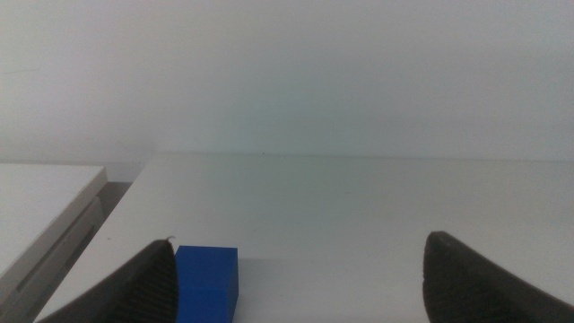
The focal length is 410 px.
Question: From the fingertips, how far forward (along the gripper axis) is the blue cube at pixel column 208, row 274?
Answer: 16.4 centimeters

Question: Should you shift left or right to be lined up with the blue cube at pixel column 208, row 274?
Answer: Left

